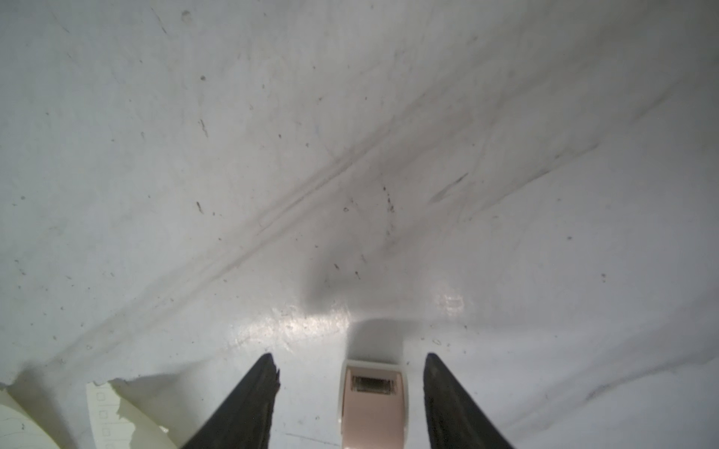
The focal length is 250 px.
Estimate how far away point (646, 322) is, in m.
0.102
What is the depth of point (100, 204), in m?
0.116
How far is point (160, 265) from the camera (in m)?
0.119
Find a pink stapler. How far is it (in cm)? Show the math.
Location: (372, 403)
Endpoints: (341, 404), (406, 404)
Span in the image = 406 - 341 = 65 px
Physical span ≈ 2.5 cm
Depth = focal length * physical span / span in the image = 250 * 2.5 / 65 = 9.6 cm
